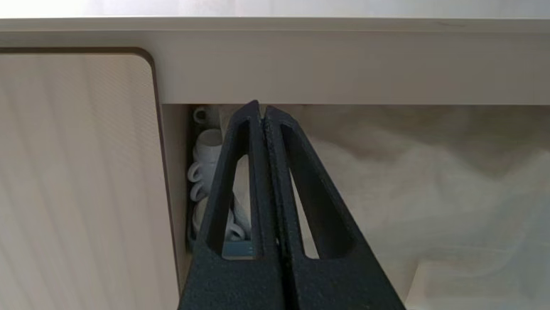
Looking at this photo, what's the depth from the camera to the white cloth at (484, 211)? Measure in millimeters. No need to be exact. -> I'd say 781 mm.
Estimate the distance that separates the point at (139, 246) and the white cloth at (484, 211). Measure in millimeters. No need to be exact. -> Straight line: 543 mm.
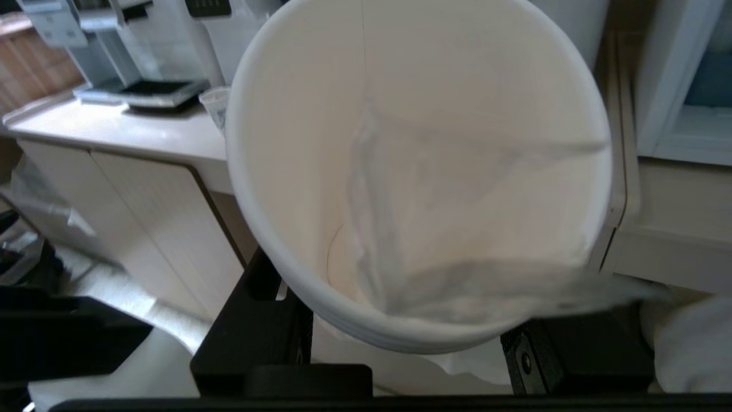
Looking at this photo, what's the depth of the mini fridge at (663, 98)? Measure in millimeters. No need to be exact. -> I'd say 489 mm.
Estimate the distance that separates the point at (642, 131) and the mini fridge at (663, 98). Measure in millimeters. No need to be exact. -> Straight line: 60 mm.
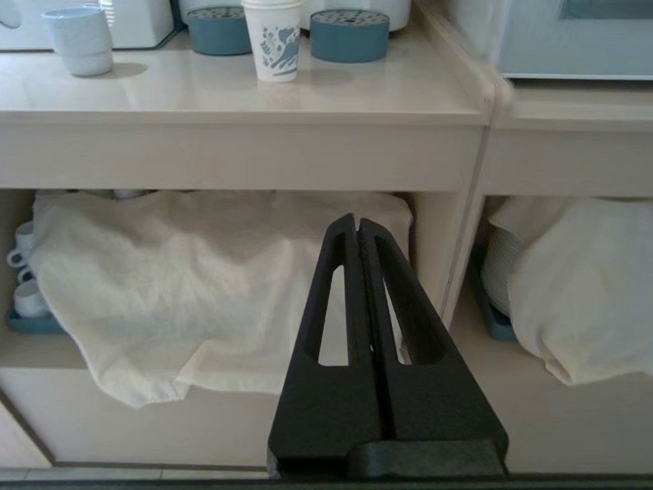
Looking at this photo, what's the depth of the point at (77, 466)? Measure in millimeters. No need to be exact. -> I'd say 1031 mm.
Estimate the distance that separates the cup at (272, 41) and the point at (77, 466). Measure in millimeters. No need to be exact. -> Straight line: 1057 mm.
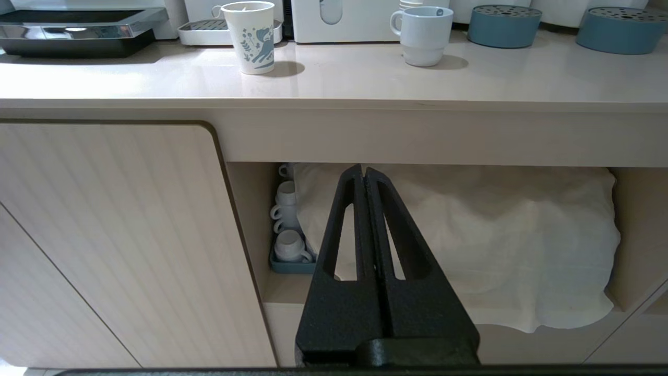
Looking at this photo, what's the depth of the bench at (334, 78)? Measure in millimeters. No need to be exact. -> I'd say 502 mm.
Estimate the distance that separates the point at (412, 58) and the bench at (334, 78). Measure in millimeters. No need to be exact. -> Straight line: 133 mm.
